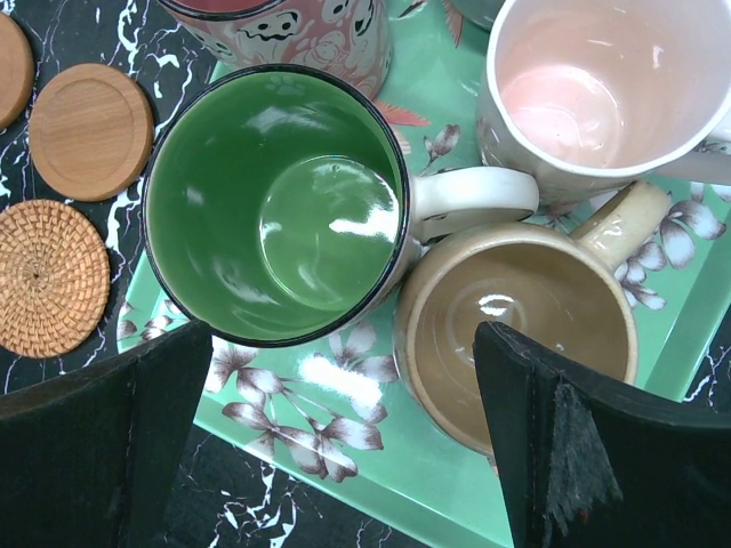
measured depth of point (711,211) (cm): 23.8
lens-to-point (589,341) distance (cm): 18.9
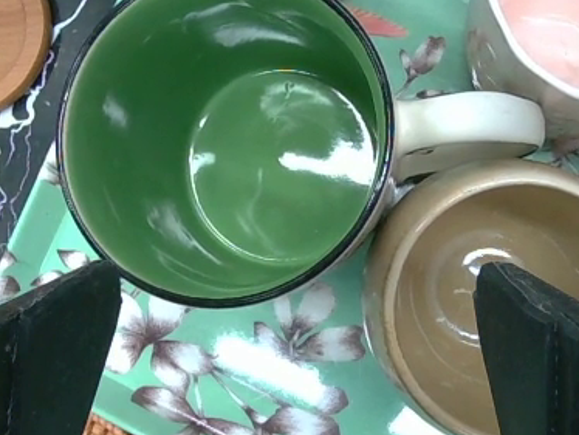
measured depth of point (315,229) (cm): 27.3
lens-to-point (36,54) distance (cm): 30.7
